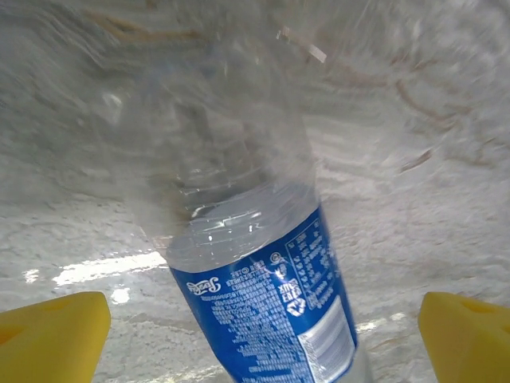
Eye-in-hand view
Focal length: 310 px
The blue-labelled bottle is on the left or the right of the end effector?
left

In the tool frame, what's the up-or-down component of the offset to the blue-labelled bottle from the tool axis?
up 3.5 centimeters

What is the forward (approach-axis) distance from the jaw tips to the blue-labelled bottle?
around 6.6 centimeters

